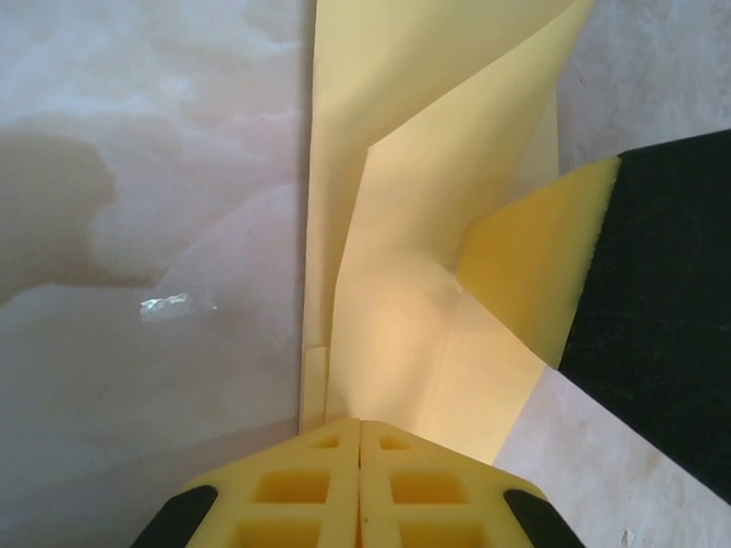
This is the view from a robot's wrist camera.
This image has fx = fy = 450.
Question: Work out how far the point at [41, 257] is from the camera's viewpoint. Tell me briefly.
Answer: Around 0.067 m.

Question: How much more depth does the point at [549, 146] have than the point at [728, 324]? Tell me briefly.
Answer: Just about 0.096 m.

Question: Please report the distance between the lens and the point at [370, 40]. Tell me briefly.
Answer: The depth is 0.101 m.

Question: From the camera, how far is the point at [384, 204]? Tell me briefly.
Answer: I'd say 0.100 m.

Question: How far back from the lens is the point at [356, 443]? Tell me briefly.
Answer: Around 0.078 m.

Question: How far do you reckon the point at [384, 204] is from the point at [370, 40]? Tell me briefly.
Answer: It's about 0.038 m.

